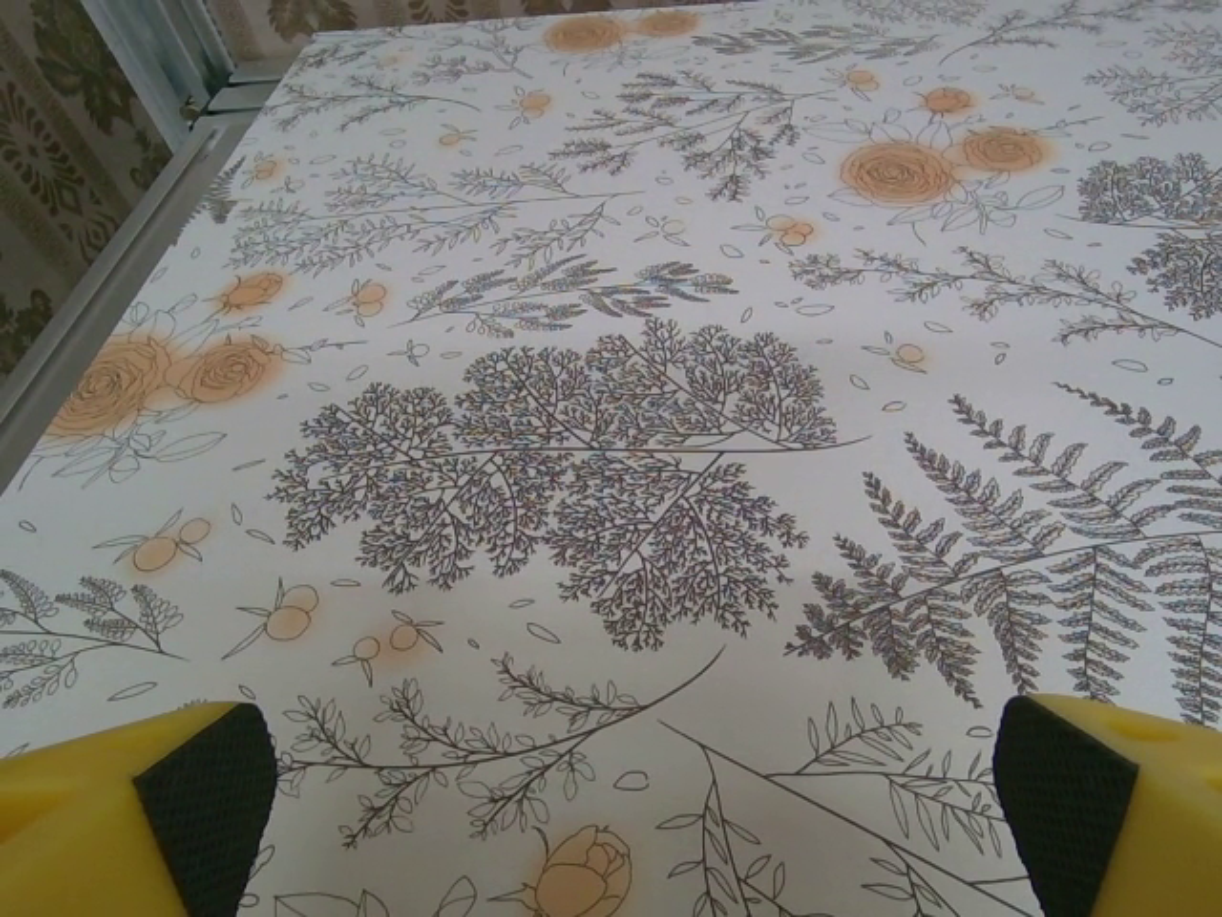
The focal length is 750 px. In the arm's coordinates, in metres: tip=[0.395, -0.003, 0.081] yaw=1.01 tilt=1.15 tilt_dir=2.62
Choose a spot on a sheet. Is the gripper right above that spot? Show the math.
Sheet: at (631, 419)
Where the gripper would land: (658, 851)
Offset right in the picture ≈ -0.003 m
Offset up in the picture ≈ 0.110 m
Picture right, in the arm's axes = (cos(yaw), sin(yaw)) = (cos(1.01), sin(1.01)) = (0.532, 0.847)
Picture up, in the arm's axes = (-sin(yaw), cos(yaw)) = (-0.847, 0.532)
Move = offset right × picture right + offset up × picture up = -0.003 × (0.532, 0.847) + 0.110 × (-0.847, 0.532) = (-0.095, 0.056) m
New position = tip + move = (0.395, -0.003) + (-0.095, 0.056) = (0.300, 0.053) m
Length of the move = √((-0.095)² + 0.056²) = 0.110 m
Lined up (within 0.02 m)? 0.110 ≥ 0.02, so no
